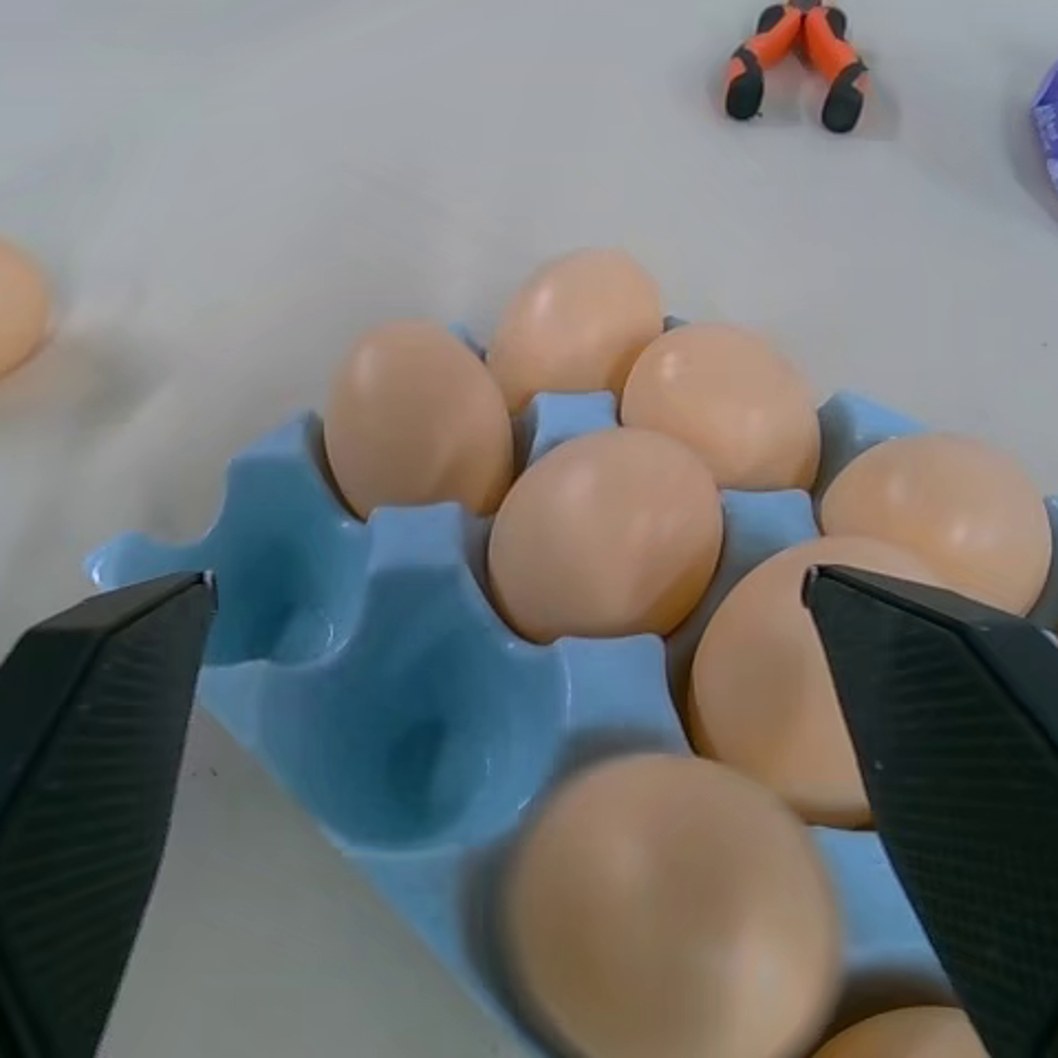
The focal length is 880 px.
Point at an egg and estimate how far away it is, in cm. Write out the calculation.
Location: (673, 909)
Edges: (501, 905), (836, 905)
Apparent size = 836 - 501 = 335 px
Real size ~ 4.6 cm
Distance = focal length * real size / apparent size = 880 * 4.6 / 335 = 12.1 cm
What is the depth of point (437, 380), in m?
0.19
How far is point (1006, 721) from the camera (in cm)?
6.7
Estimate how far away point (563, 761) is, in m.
0.14
